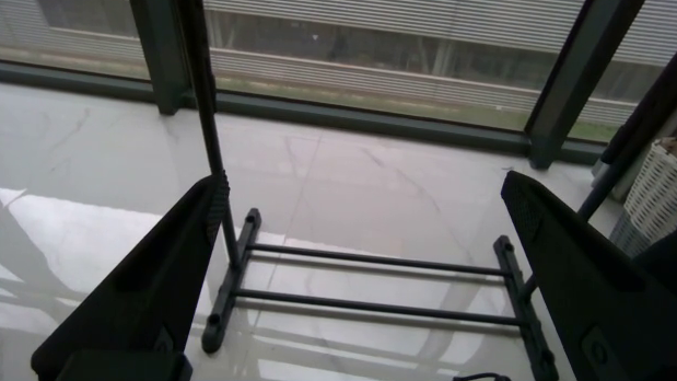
How much further from the lens than pixel column 119, row 232 is pixel column 82, row 94, in m? Round it. Just the number. 0.5
So how far away from us is pixel column 395, row 182 in this picture, in m? Round it. Just the number. 1.2
Measure the straight-line distance from pixel column 515, row 19 to pixel column 492, row 179. (Unit: m) Round it. Just the number. 0.5
Camera distance of pixel column 151, row 55, in m? Round it. Just the number. 1.2
What distance is pixel column 515, row 19 from the camera at, in m? Round it. Just the number. 1.2
What's the straight distance from pixel column 395, row 182 over to pixel column 561, row 92, in m? Round it. Just the number. 0.7
Depth to pixel column 492, row 179, please. (Unit: m) Round it. Just the number. 1.2
